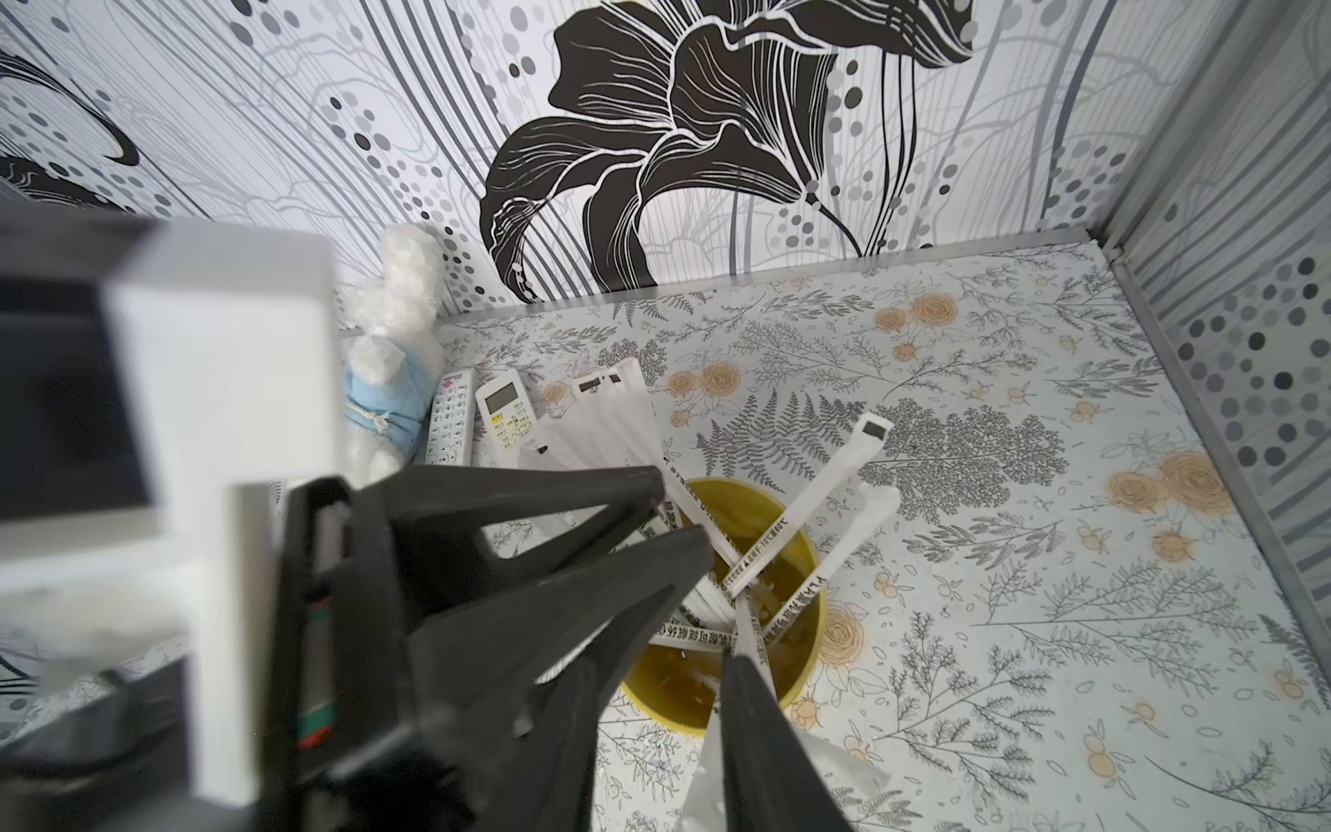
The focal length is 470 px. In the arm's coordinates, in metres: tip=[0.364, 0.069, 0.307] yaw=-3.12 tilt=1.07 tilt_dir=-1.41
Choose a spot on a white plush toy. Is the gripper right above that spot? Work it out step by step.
White plush toy: pixel (395, 356)
Spot straight below the gripper: (762, 733)
Error right in the picture ≈ -0.301 m
Error up in the picture ≈ 0.277 m
Picture right, in the arm's axes = (cos(yaw), sin(yaw)) = (cos(-3.12), sin(-3.12)) = (-1.000, -0.022)
Picture up, in the arm's axes = (-sin(yaw), cos(yaw)) = (0.022, -1.000)
Move = error right × picture right + error up × picture up = -0.301 × (-1.000, -0.022) + 0.277 × (0.022, -1.000) = (0.307, -0.270) m
New position = tip + move = (0.364, 0.069) + (0.307, -0.270) = (0.671, -0.201) m
Distance to move = √(0.307² + (-0.270)²) = 0.409 m
Lined up (within 0.02 m)? 0.409 ≥ 0.02, so no
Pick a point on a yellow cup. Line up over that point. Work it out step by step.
Yellow cup: pixel (755, 509)
Spot straight below the gripper: (762, 733)
Error right in the picture ≈ 0.017 m
Error up in the picture ≈ 0.094 m
Picture right, in the arm's axes = (cos(yaw), sin(yaw)) = (cos(-3.12), sin(-3.12)) = (-1.000, -0.022)
Picture up, in the arm's axes = (-sin(yaw), cos(yaw)) = (0.022, -1.000)
Move = error right × picture right + error up × picture up = 0.017 × (-1.000, -0.022) + 0.094 × (0.022, -1.000) = (-0.015, -0.094) m
New position = tip + move = (0.364, 0.069) + (-0.015, -0.094) = (0.349, -0.025) m
Distance to move = √((-0.015)² + (-0.094)²) = 0.095 m
Lined up to begin with (within 0.02 m)? 0.095 ≥ 0.02, so no
